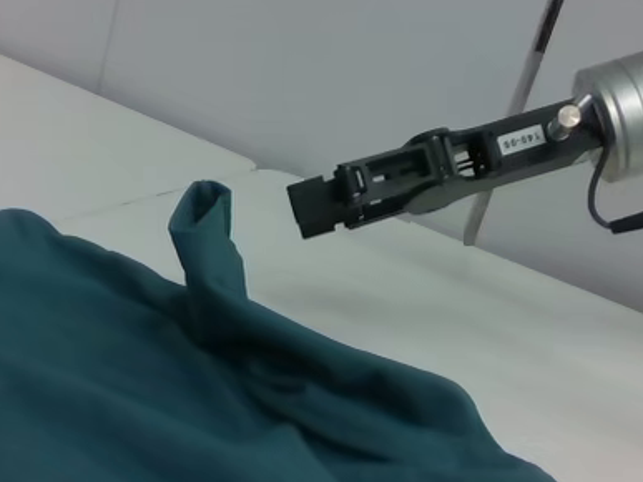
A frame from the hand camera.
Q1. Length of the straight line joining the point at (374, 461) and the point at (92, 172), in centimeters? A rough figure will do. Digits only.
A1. 37

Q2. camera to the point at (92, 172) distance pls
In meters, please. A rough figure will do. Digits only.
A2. 0.73

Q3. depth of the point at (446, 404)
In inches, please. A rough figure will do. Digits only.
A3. 18

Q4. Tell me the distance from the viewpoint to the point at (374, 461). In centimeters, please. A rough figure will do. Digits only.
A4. 44

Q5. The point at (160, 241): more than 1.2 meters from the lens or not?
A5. no

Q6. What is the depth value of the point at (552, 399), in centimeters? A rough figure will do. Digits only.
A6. 58

